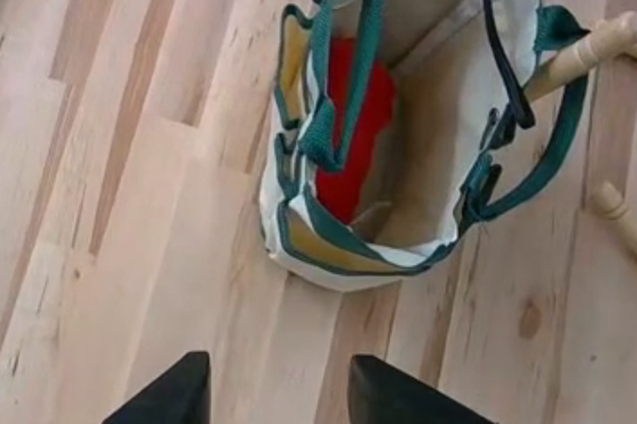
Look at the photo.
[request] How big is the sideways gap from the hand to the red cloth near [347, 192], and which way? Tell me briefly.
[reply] Approximately 2.8 in right.
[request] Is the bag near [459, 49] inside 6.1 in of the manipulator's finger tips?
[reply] no
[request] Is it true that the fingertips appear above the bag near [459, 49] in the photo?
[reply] No.
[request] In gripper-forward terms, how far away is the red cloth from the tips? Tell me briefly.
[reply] About 12.7 in, forward only.
